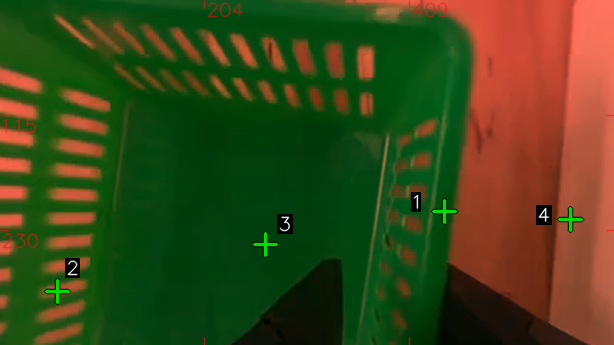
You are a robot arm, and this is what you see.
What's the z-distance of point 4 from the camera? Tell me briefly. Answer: 0.134 m from the camera.
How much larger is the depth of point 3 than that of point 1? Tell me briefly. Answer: Depth difference is 0.068 m.
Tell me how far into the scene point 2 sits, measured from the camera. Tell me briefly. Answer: Its depth is about 0.145 m.
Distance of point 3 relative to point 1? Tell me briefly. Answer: Somewhere around 0.080 m.
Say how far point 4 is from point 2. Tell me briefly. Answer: Somewhere around 0.158 m.
